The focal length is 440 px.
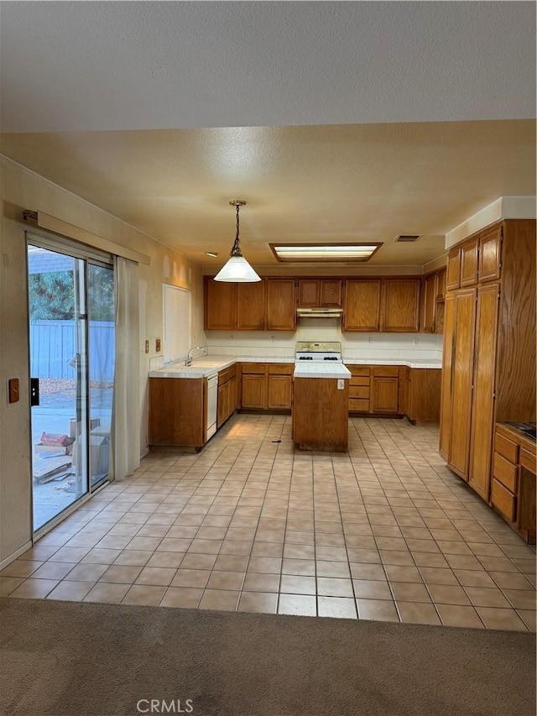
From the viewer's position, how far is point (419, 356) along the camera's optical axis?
726cm

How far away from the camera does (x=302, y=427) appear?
201 inches

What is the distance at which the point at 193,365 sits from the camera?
5.71 meters

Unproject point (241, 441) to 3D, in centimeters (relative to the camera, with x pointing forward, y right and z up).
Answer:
(555, -35, -105)

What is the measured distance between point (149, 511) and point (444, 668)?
7.46 ft

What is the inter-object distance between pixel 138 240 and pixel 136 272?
0.59m

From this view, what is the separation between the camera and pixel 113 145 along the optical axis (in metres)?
2.41

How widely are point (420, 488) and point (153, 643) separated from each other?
2.73m

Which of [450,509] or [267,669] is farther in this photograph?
[450,509]

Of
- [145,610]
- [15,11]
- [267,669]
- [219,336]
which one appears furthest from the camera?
[219,336]

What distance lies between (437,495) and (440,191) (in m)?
2.48

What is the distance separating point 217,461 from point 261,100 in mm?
3725

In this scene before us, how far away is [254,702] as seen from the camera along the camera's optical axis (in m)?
1.68

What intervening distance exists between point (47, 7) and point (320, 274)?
6170 millimetres

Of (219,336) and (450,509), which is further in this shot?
(219,336)

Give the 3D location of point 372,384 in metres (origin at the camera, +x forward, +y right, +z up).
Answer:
(6.91, 1.63, -0.42)

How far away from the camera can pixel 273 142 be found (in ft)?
7.79

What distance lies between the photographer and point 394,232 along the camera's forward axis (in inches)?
179

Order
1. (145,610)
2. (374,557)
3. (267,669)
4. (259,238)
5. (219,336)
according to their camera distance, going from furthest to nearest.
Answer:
(219,336) → (259,238) → (374,557) → (145,610) → (267,669)

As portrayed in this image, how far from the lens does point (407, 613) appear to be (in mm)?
2221

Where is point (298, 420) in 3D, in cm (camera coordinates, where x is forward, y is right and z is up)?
(510, 35, -72)

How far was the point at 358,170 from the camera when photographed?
276 cm

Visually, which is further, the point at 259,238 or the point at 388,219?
the point at 259,238
